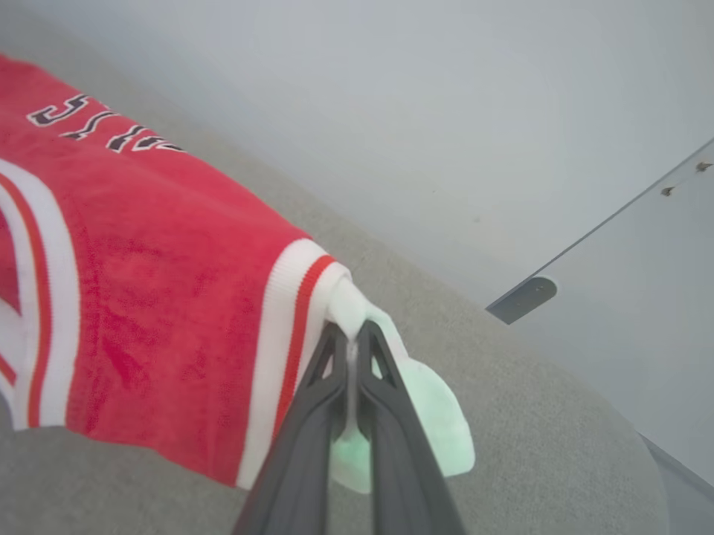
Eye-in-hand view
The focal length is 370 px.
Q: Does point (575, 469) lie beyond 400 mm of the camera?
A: No
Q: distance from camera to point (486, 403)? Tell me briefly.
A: Approximately 277 mm.
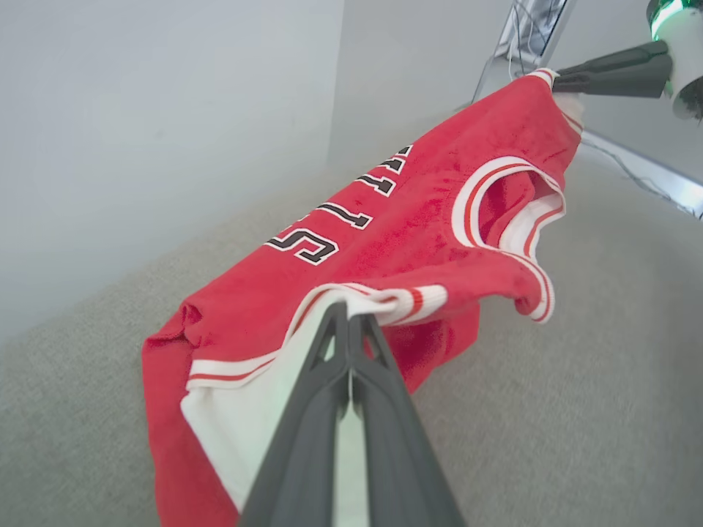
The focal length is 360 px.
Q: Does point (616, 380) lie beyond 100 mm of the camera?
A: Yes
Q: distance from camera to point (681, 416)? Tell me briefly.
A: Approximately 260 mm.
